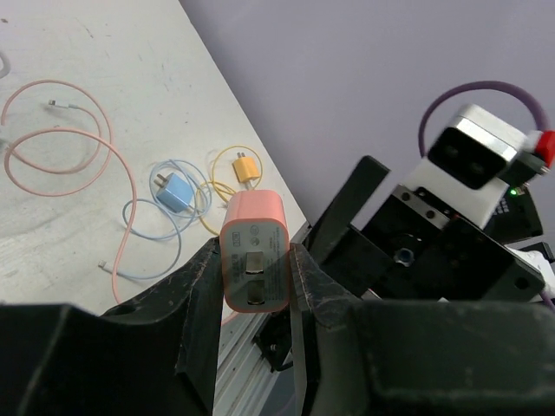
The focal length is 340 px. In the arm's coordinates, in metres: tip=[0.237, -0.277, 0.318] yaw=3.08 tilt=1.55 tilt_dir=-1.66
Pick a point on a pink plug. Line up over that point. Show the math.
Pink plug: at (253, 251)
Where the gripper would land: (15, 357)
Offset right in the image ≈ -0.011 m, after correcting for the viewing angle (in raw pixels, the point is right of the landing spot)
Offset up in the image ≈ -0.009 m, after correcting for the viewing angle (in raw pixels, the point is above the landing spot)
Image right, in the arm's axes = (cos(yaw), sin(yaw)) = (cos(3.08), sin(3.08)) = (-0.998, 0.062)
Image up, in the arm's axes = (-sin(yaw), cos(yaw)) = (-0.062, -0.998)
Move = offset right · image right + offset up · image up = -0.011 · (-0.998, 0.062) + (-0.009) · (-0.062, -0.998) = (0.012, 0.008) m
New position = tip + move = (0.237, -0.277) + (0.012, 0.008) = (0.249, -0.269) m
Distance to move = √(0.012² + 0.008²) = 0.014 m
Lined up already (within 0.02 m)? 0.014 < 0.02, so yes
